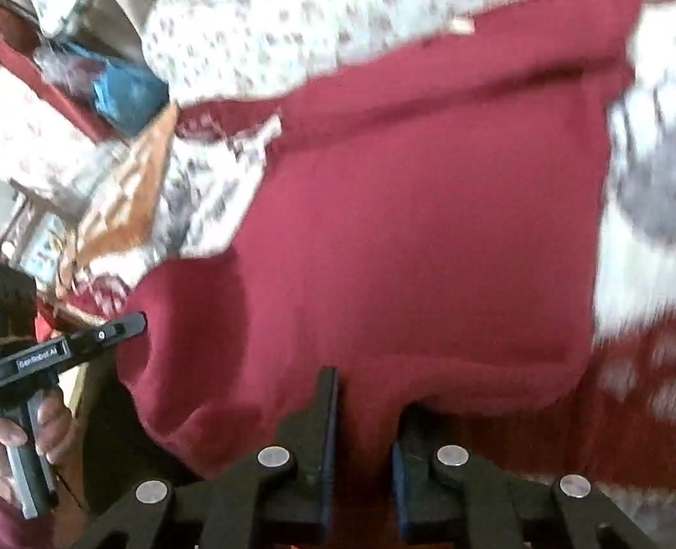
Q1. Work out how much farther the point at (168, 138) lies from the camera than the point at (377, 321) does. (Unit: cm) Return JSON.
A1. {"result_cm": 48.7}

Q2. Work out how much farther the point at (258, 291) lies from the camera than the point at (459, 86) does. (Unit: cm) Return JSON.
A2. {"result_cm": 6.5}

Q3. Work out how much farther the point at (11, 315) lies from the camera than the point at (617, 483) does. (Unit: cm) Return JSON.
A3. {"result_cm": 15.3}

